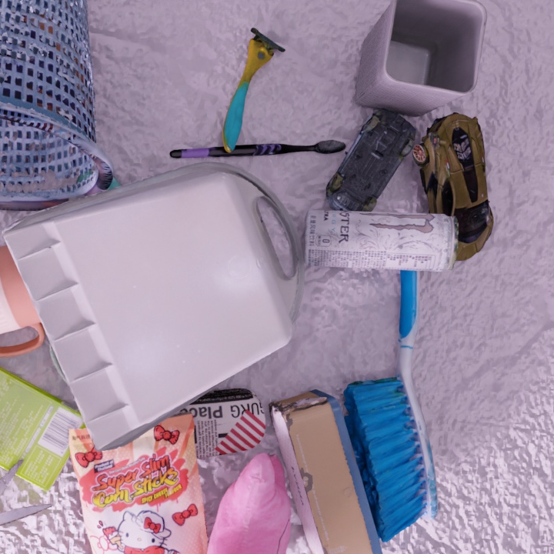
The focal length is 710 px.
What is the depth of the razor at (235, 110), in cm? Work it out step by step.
Edge pixels: (263, 34), (228, 152)
True span parallel to the image plane ≈ 12.9 cm
Span in pixels = √((263 - 228)² + (152 - 34)²) = 123 px
Distance = focal length · true span / span in pixels = 710 · 12.9 / 123 = 74.5 cm
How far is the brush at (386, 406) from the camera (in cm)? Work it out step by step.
Edge pixels: (401, 270), (423, 514)
True span parallel to the image plane ≈ 25.6 cm
Span in pixels = √((423 - 401)² + (514 - 270)²) = 245 px
Distance = focal length · true span / span in pixels = 710 · 25.6 / 245 = 74.2 cm
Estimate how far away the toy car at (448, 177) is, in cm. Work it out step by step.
Edge pixels: (439, 117), (479, 251)
True span parallel to the image plane ≈ 14.5 cm
Span in pixels = √((479 - 439)² + (251 - 117)²) = 140 px
Distance = focal length · true span / span in pixels = 710 · 14.5 / 140 = 73.5 cm
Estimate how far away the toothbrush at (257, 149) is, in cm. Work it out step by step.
Edge pixels: (169, 152), (346, 146)
True span parallel to the image plane ≈ 18.7 cm
Span in pixels = √((346 - 169)² + (152 - 146)²) = 177 px
Distance = focal length · true span / span in pixels = 710 · 18.7 / 177 = 75.0 cm
